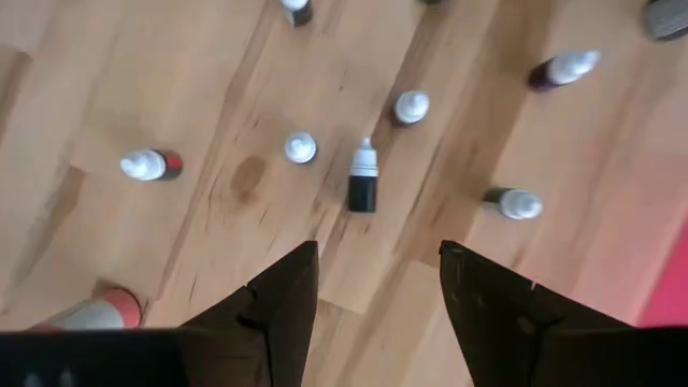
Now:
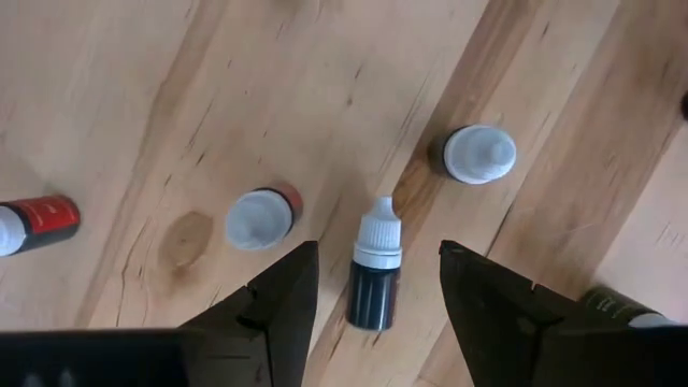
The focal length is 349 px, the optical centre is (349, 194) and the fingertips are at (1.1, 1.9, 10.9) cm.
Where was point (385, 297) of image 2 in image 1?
[370, 193]
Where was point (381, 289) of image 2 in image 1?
[367, 188]
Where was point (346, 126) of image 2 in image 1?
[341, 101]
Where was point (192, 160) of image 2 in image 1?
[250, 126]
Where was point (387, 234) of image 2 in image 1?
[369, 157]
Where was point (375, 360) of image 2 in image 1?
[368, 240]
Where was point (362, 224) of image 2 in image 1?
[354, 153]
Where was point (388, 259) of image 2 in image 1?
[371, 171]
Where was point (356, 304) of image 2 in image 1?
[353, 198]
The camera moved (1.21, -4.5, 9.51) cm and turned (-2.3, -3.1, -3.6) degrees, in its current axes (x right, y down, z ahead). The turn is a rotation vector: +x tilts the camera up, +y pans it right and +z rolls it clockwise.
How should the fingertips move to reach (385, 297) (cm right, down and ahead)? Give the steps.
In image 1: (370, 193)
Lens distortion: small
Corrected for the turn = (370, 193) rotated by (2.3, 3.1, 3.6) degrees = (390, 181)
Shift in y = 181 - 297 = -116 px
Pixels from centre = 181 - 194 = -13 px
Depth = (focal length · move down - pixels from centre · move ahead) / shift = (349 · (-4.5) - (-13) · 9.51) / (-116) = (-1570.5 - (-123.63)) / (-116) = -1446.87 / (-116) = 12.5 cm
Right of the camera = (x - centre x) · depth / focal length = (385 - 349) · 12.5 / 349 = 1.3 cm
Down from the camera = (y - centre y) · depth / focal length = (297 - 194) · 12.5 / 349 = 3.7 cm
From the fingertips = (right, down, depth) - fingertips = (1.3, 3.7, 12.5) - (1.1, 1.9, 10.9) = (0.2, 1.8, 1.6) cm
Between the fingers? no
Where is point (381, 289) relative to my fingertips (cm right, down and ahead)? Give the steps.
In image 1: (367, 188)
Lens distortion: small
Corrected for the turn = (367, 188) rotated by (2.3, 3.1, 3.6) degrees = (387, 176)
Shift in y = 176 - 289 = -113 px
Pixels from centre = 176 - 194 = -18 px
Depth = (focal length · move down - pixels from centre · move ahead) / shift = (349 · (-4.5) - (-18) · 9.51) / (-113) = (-1570.5 - (-171.18)) / (-113) = -1399.32 / (-113) = 12.4 cm
Right of the camera = (x - centre x) · depth / focal length = (381 - 349) · 12.4 / 349 = 1.1 cm
Down from the camera = (y - centre y) · depth / focal length = (289 - 194) · 12.4 / 349 = 3.4 cm
From the fingertips = (right, down, depth) - fingertips = (1.1, 3.4, 12.4) - (1.1, 1.9, 10.9) = (0.0, 1.5, 1.5) cm
Between the fingers? no
